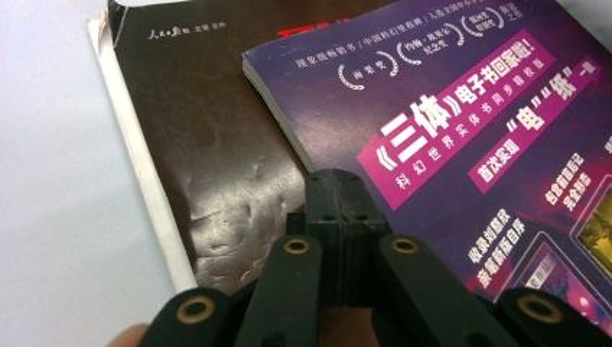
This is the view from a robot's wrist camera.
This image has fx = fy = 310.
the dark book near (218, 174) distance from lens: 0.113 m.
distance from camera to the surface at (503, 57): 0.164 m.
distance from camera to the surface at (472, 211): 0.124 m.
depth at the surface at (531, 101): 0.156 m.
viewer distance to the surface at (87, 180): 0.109 m.
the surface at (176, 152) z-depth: 0.114 m.
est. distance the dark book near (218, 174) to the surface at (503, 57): 0.158 m.
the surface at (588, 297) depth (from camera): 0.118 m.
